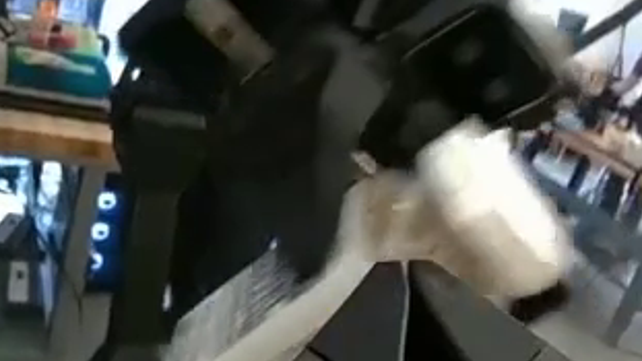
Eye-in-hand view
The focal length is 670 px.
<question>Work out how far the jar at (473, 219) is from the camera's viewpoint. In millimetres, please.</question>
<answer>approx. 176mm</answer>
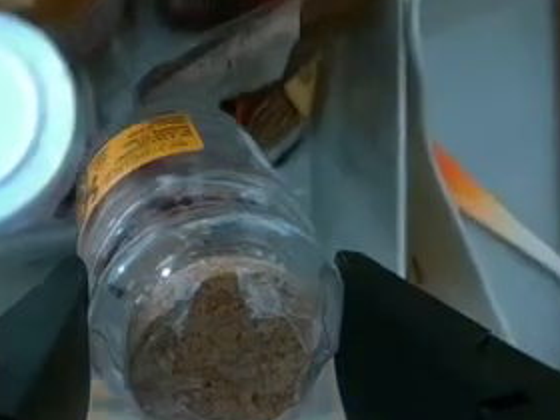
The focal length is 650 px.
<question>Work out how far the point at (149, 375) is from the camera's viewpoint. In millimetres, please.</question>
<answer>approx. 87mm</answer>
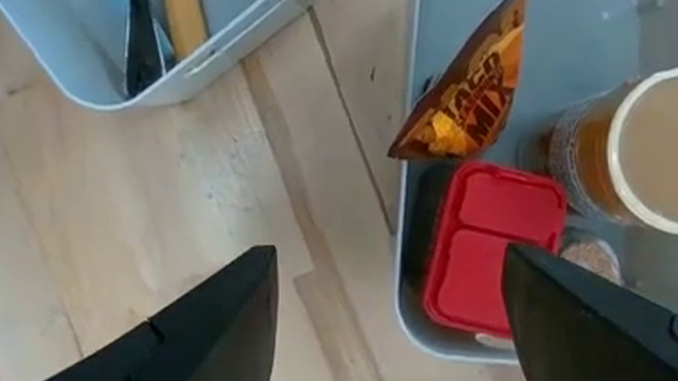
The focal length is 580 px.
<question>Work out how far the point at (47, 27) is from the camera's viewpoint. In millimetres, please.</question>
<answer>approx. 257mm</answer>
